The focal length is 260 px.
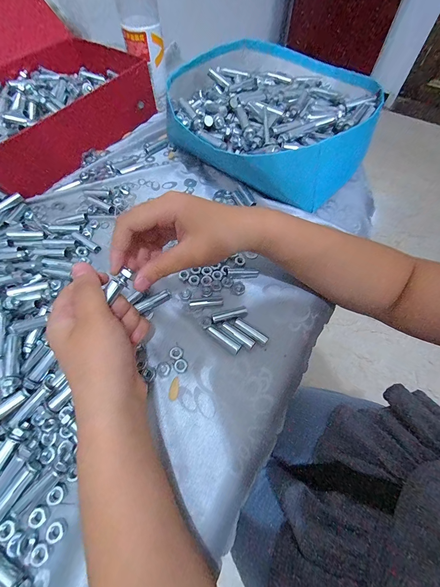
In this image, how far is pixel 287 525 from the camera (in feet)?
1.109

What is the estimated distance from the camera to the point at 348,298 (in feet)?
0.946

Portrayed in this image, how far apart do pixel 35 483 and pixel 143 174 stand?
1.259 ft

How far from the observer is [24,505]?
0.204 m

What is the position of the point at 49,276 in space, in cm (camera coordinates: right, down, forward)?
(-20.0, -2.0, 30.3)

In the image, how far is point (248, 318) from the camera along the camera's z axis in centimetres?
28.5

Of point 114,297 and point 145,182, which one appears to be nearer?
point 114,297

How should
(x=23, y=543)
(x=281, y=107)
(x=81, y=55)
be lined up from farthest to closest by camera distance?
(x=81, y=55) > (x=281, y=107) > (x=23, y=543)

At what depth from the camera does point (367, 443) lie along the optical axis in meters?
0.354

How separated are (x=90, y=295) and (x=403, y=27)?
3.721ft

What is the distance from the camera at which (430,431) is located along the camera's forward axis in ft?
1.154

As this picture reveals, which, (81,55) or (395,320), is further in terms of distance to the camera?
(81,55)

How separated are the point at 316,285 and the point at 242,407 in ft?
0.495

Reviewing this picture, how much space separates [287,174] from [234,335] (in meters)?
0.208

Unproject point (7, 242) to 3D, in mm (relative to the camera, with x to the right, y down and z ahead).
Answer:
(-262, -63, 320)

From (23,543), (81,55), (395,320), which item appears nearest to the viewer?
(23,543)

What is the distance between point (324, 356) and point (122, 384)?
1026 millimetres

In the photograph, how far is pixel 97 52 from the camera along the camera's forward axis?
45.5cm

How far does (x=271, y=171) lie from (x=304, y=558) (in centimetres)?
46.9

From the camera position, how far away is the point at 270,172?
32.0cm

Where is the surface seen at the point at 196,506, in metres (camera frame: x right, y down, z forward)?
(-0.019, 0.171, 0.208)

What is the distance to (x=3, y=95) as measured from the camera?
384 mm
